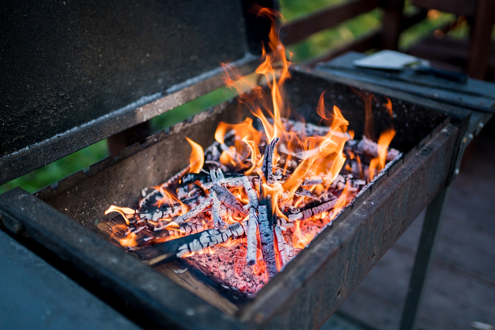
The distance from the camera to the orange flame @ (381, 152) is 106.9 centimeters.
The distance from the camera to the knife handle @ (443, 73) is 120.3 centimeters.
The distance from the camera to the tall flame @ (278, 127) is 110.8 centimeters.
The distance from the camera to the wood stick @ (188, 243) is 81.6 centimeters.
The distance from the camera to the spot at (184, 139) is 106.9 centimeters.
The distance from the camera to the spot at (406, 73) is 123.5 centimeters.
